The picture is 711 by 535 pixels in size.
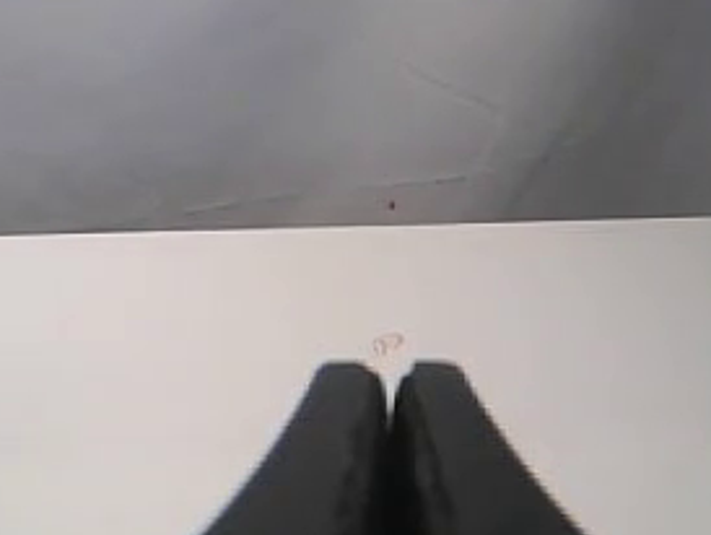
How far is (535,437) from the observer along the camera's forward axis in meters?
0.549

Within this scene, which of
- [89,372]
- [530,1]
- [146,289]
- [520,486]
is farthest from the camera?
[530,1]

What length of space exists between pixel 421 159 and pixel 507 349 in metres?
0.466

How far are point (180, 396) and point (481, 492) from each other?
495 mm

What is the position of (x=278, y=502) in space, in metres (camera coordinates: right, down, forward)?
(-0.005, 0.016, 0.090)

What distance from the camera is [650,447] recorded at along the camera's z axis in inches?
21.40

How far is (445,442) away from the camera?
0.328 feet

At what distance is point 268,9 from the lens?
3.275 ft

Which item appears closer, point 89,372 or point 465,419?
point 465,419

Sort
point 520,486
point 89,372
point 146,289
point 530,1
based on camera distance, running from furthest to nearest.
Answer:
point 530,1
point 146,289
point 89,372
point 520,486

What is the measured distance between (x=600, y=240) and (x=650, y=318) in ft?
0.309

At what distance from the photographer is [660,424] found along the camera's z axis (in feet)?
1.836

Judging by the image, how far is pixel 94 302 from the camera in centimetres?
65.8

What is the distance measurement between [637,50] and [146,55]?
0.397 meters

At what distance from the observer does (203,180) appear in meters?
1.058

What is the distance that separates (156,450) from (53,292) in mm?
159

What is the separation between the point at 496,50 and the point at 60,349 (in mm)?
529

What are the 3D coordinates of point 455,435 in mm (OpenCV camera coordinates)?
(8, 13, 102)

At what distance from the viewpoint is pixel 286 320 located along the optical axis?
0.638 metres

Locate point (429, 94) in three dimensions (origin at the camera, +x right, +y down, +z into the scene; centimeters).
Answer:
(6.1, -14.2, 104.0)

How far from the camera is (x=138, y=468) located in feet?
1.739

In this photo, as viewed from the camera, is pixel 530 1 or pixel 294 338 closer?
pixel 294 338

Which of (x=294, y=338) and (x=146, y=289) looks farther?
(x=146, y=289)
